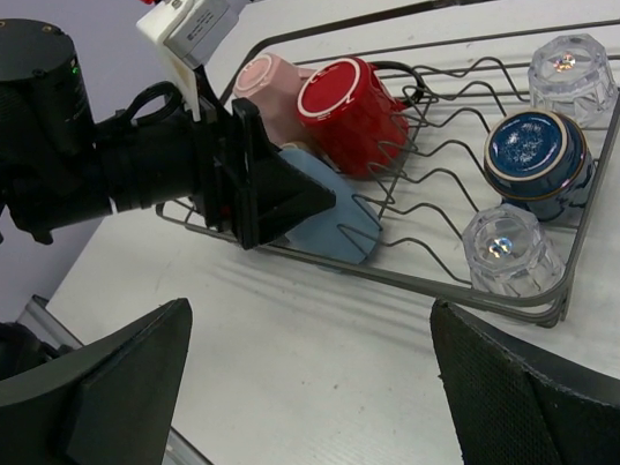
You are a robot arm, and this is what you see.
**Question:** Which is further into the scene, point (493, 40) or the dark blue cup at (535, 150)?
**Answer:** Point (493, 40)

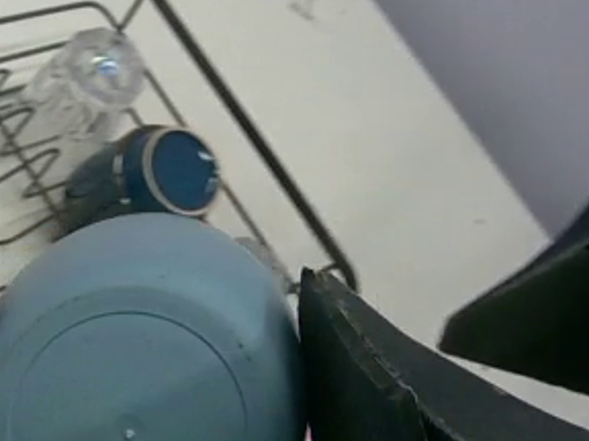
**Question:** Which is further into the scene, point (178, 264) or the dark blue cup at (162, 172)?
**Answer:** The dark blue cup at (162, 172)

